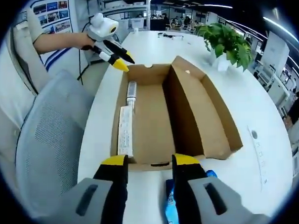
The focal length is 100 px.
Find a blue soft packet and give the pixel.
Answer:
(170, 210)

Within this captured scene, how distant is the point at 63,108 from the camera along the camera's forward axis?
23.9 centimetres

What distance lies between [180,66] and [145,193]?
1.256ft

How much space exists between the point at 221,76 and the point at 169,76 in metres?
0.362

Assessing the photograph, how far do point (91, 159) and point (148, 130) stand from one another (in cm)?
17.1

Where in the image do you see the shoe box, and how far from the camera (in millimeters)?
(174, 111), 291 millimeters

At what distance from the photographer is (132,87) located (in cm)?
32.7

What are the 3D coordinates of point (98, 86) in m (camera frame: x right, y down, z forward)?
(-0.899, -0.450, 1.623)

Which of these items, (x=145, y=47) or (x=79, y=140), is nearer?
(x=79, y=140)

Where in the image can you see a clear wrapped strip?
[125,131]

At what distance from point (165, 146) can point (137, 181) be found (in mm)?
107

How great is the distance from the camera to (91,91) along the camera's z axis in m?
1.553

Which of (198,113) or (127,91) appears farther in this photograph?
(127,91)

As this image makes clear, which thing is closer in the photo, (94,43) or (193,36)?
(94,43)

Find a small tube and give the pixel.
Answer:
(131, 94)

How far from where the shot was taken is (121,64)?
0.715 feet

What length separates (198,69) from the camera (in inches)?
13.19

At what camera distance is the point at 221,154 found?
168 mm

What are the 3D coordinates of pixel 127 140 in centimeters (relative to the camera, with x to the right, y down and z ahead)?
(-4.2, 5.4, 18.7)

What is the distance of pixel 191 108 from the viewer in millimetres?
202

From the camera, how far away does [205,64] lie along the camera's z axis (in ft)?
1.728
